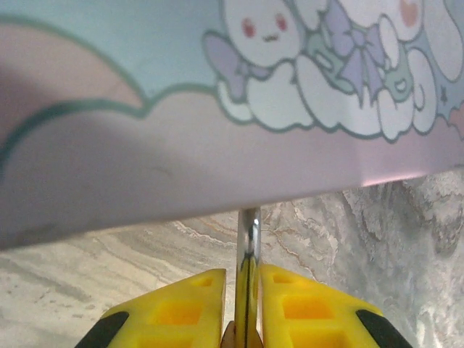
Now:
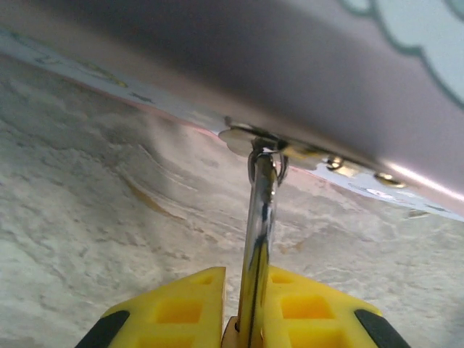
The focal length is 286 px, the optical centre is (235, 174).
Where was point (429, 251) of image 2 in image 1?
out of view
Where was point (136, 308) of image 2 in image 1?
on the gripper
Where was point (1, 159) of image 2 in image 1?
out of view
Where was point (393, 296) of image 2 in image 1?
out of view
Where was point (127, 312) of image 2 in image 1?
on the gripper
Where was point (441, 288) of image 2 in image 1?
out of view
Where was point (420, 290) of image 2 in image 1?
out of view
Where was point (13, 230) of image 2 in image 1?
out of view
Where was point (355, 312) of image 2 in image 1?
on the gripper
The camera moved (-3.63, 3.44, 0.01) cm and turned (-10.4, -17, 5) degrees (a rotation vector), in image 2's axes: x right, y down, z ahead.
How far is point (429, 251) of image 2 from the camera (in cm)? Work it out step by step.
Match in image 1: out of view, so can't triangulate
Depth by eye ≈ 15.2 cm
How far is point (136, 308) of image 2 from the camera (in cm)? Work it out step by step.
Match in image 1: it moves with the camera, so can't triangulate
Depth by eye ≈ 6.5 cm
